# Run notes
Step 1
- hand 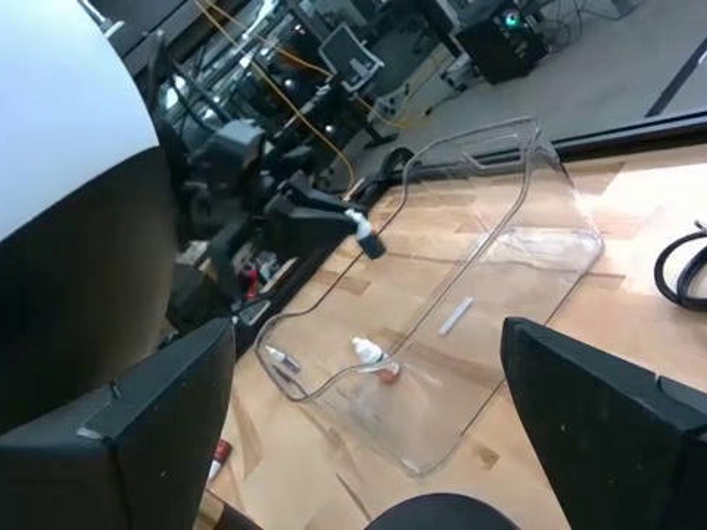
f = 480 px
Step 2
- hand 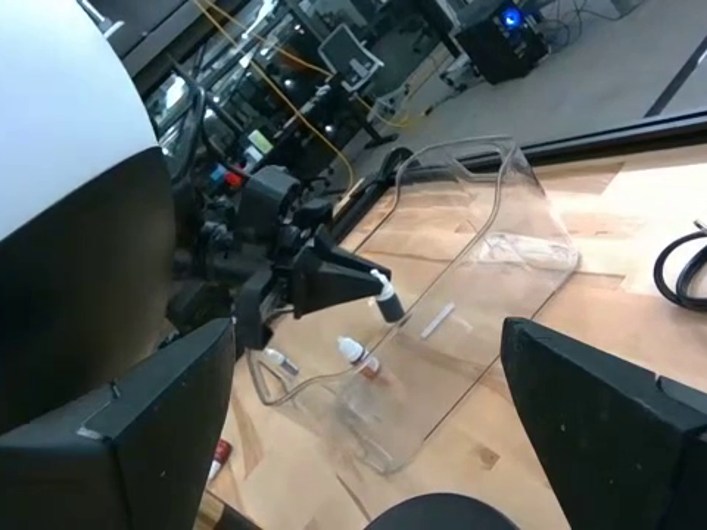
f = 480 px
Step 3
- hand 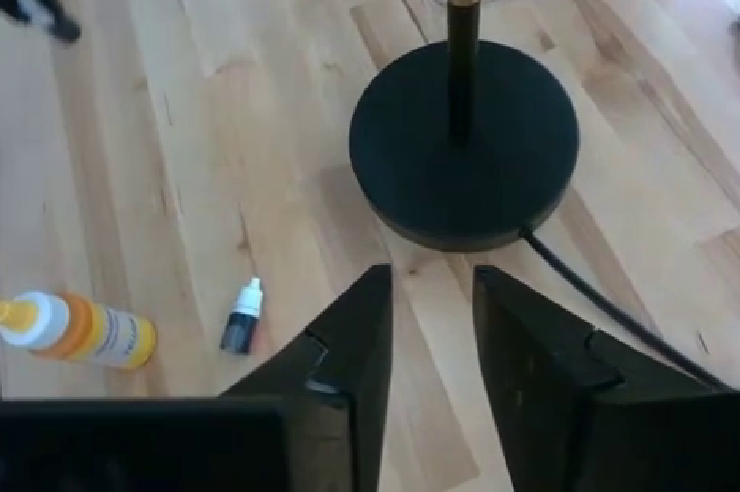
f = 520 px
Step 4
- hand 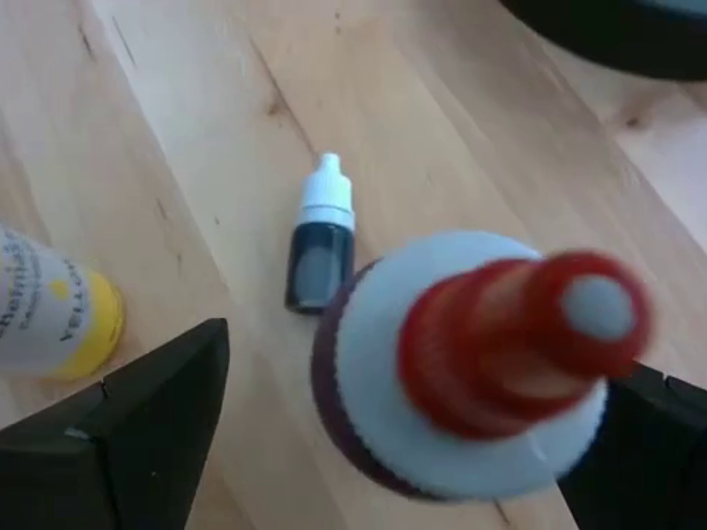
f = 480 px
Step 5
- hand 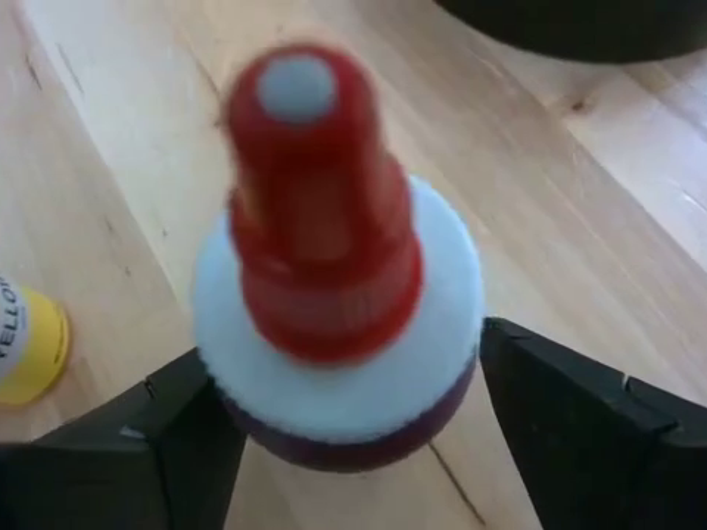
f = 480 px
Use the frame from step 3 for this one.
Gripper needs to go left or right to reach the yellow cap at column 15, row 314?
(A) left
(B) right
A
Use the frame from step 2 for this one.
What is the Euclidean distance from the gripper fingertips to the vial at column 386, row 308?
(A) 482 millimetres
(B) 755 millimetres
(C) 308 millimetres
C
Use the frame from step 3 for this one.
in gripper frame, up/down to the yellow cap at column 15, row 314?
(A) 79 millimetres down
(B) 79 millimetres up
A
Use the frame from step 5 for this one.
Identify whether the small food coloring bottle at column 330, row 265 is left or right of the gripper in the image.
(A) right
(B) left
B
